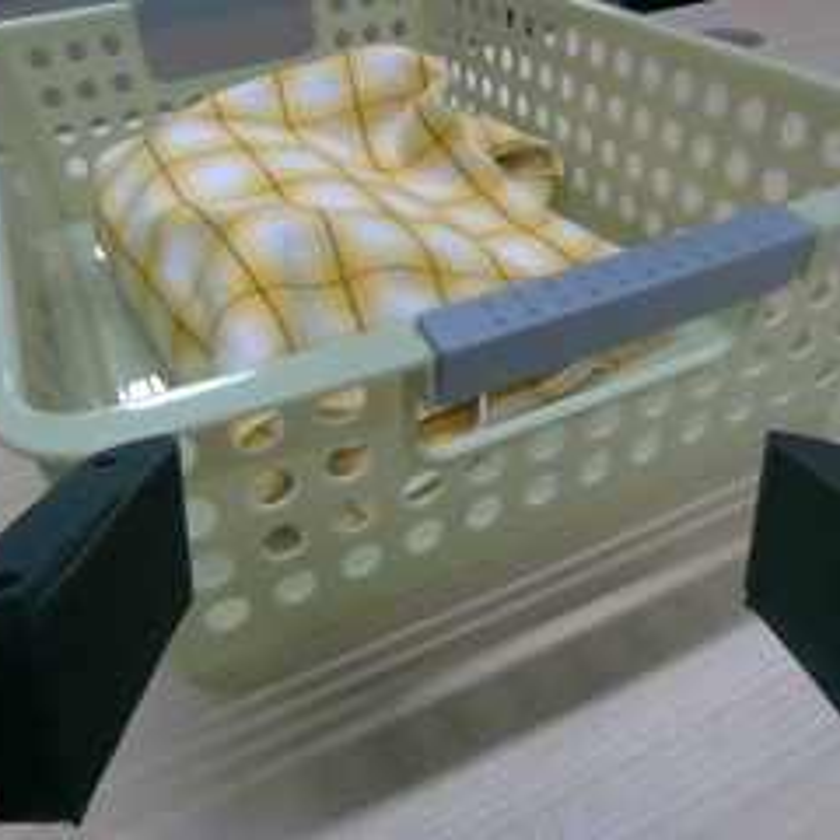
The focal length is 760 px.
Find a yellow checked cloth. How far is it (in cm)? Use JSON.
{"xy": [323, 204], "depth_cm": 24.2}
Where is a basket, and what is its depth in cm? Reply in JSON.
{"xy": [712, 138], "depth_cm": 23.3}
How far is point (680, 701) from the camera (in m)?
0.16
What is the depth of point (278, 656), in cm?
17.3
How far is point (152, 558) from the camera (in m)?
0.09
